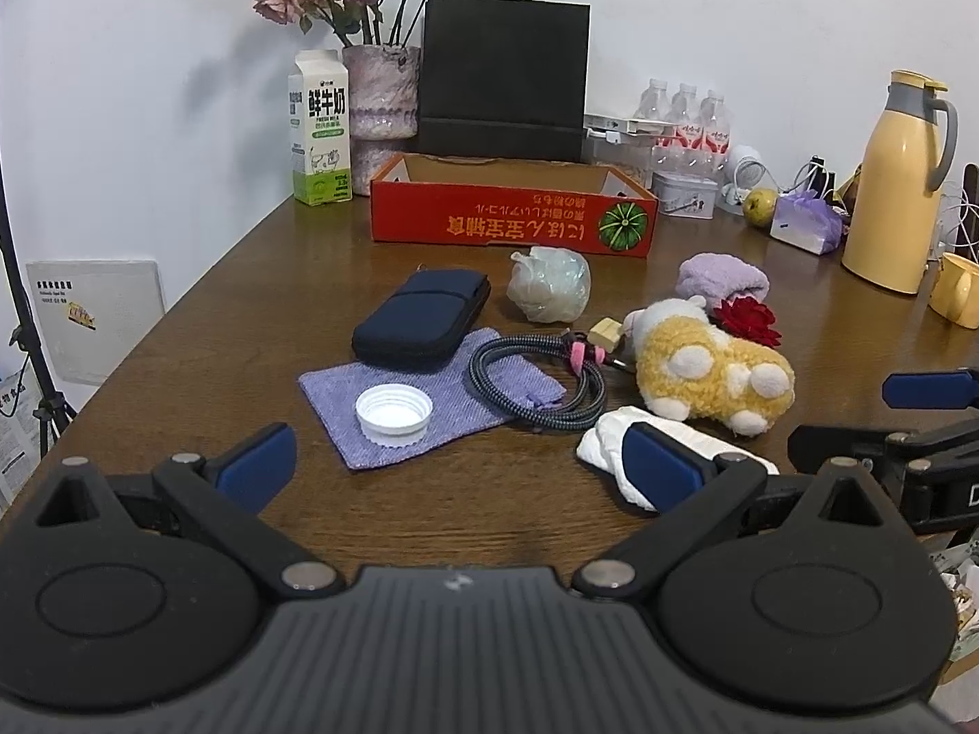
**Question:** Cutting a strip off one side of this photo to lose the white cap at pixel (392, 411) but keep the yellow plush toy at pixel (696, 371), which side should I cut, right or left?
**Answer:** Left.

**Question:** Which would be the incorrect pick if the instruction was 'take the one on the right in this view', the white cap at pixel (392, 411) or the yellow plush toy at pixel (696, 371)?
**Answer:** The white cap.

